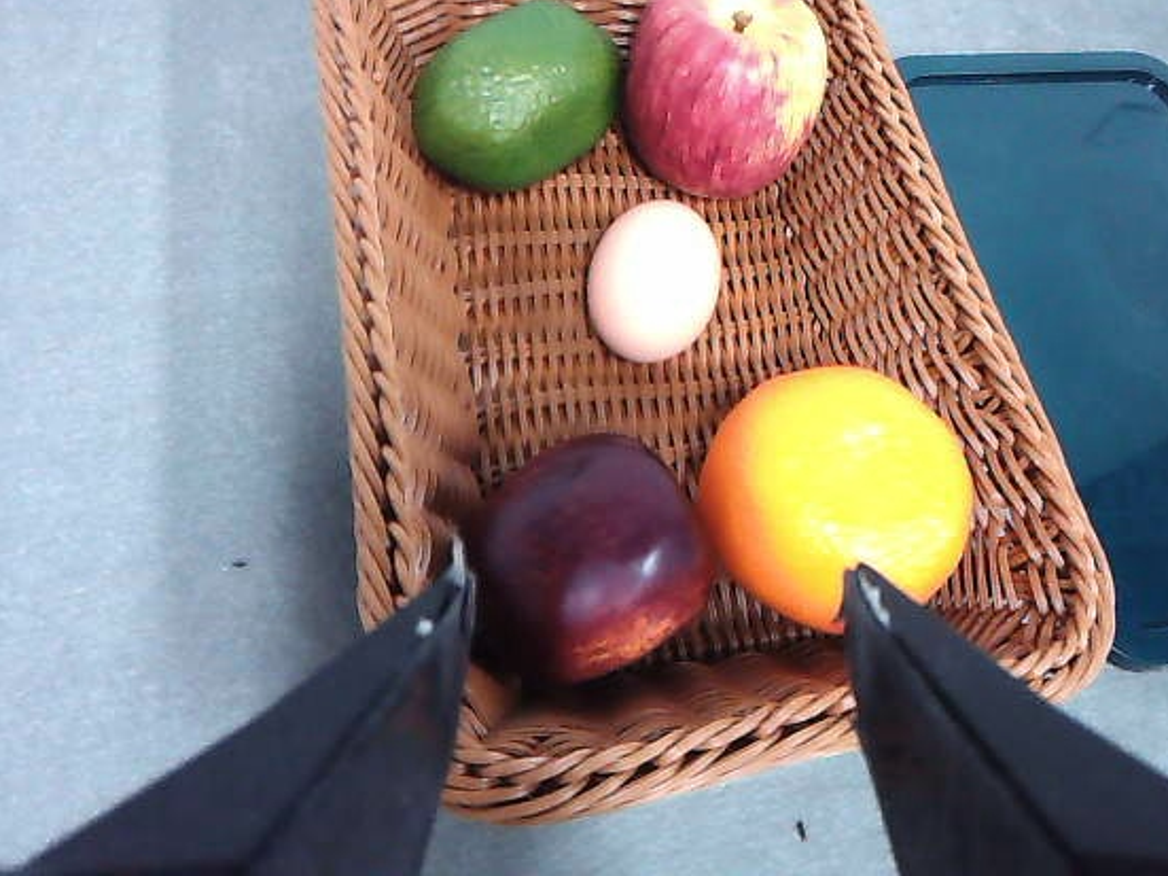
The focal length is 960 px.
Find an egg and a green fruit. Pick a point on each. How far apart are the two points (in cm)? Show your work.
Egg: pixel (656, 259), depth ≈ 30.8 cm
Green fruit: pixel (520, 92), depth ≈ 31.4 cm
Gap in the image plane ≈ 7.1 cm
Depth gap = 31.4 − 30.8 = 0.6 cm
Straight-line distance = √(gap in the image plane² + depth gap²) = √(7.1² + 0.6²) = 7.1 cm
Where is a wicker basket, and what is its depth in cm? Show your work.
Location: (478, 365)
Edge pixels: (347, 330), (983, 283)
Size in the image = √((983 − 347)² + (330 − 283)²) = 638 px
Physical size ≈ 19.6 cm
Distance from the camera = focal length × physical size / size in the image = 960 × 19.6 / 638 = 29.5 cm
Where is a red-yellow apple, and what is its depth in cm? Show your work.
Location: (728, 79)
Edge pixels: (632, 58), (814, 114)
Size in the image = √((814 − 632)² + (114 − 58)²) = 190 px
Physical size ≈ 6.6 cm
Distance from the camera = focal length × physical size / size in the image = 960 × 6.6 / 190 = 33.3 cm
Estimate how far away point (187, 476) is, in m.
0.298
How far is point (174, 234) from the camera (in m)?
0.335
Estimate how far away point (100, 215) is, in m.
0.334
